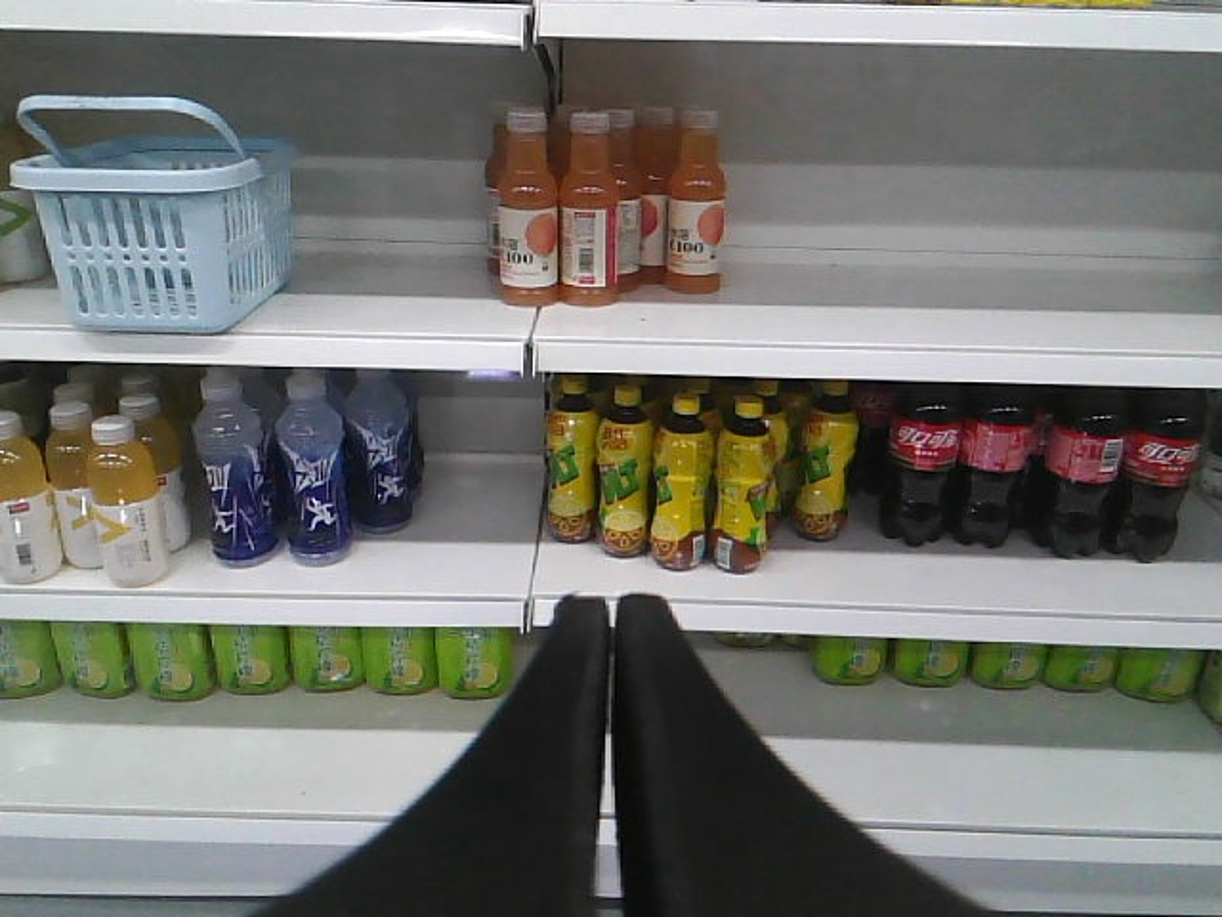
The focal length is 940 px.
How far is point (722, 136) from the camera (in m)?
1.18
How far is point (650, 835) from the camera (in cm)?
7.2
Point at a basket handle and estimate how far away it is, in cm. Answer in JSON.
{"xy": [35, 104], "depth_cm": 80.2}
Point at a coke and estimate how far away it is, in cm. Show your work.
Pixel: (923, 444)
Edge pixels: (888, 459), (952, 467)
Apparent size = √((952 - 888)² + (467 - 459)²) = 64 px
True size ≈ 7.3 cm
Depth = focal length · true size / apparent size = 940 · 7.3 / 64 = 107.2 cm
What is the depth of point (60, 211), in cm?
83.8
